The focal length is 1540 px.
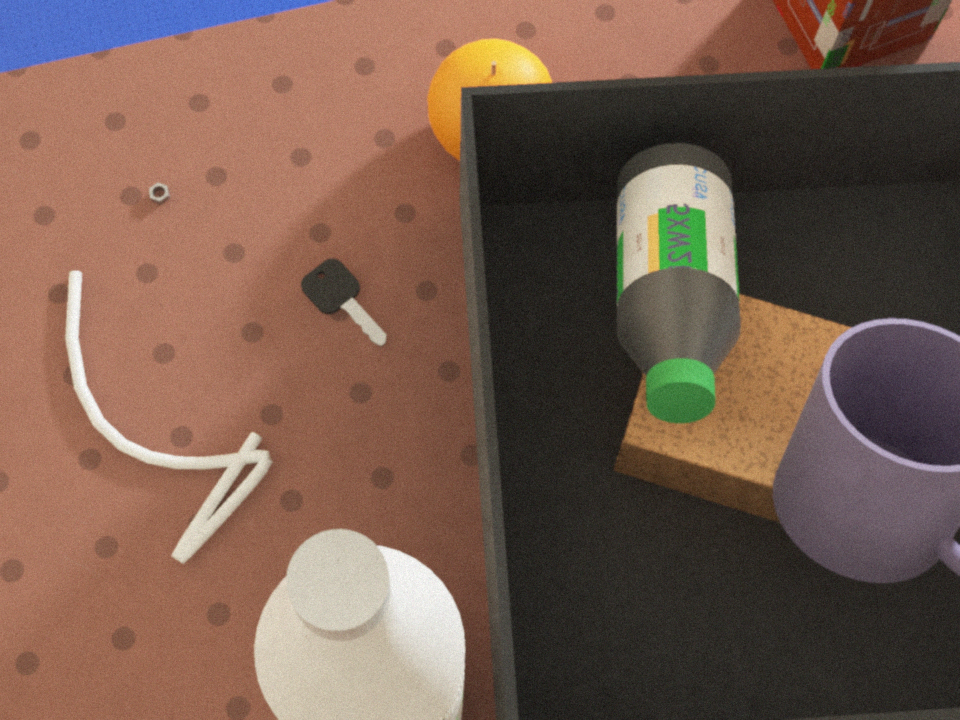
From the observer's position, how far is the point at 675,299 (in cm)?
67.5

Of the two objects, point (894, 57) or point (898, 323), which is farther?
point (894, 57)

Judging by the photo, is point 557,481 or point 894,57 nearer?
point 557,481

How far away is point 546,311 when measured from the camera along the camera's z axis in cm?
80.1

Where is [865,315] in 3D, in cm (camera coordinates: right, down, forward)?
(20.1, -2.3, 80.3)

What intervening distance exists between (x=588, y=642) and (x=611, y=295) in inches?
7.16

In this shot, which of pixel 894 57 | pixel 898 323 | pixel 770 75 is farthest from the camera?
pixel 894 57

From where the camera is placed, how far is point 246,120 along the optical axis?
2.756 feet

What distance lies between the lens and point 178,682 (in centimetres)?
73.4

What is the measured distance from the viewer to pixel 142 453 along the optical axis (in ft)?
2.516

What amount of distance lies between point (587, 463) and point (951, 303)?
0.697 feet

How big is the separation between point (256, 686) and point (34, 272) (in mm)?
249

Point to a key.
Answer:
(339, 296)

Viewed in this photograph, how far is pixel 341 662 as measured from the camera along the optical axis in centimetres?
49.3

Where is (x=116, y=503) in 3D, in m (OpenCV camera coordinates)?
(-0.180, 0.071, 0.764)

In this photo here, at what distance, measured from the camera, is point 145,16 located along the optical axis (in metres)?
1.671

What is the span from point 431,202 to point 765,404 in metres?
0.214

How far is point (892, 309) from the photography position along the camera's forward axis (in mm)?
805
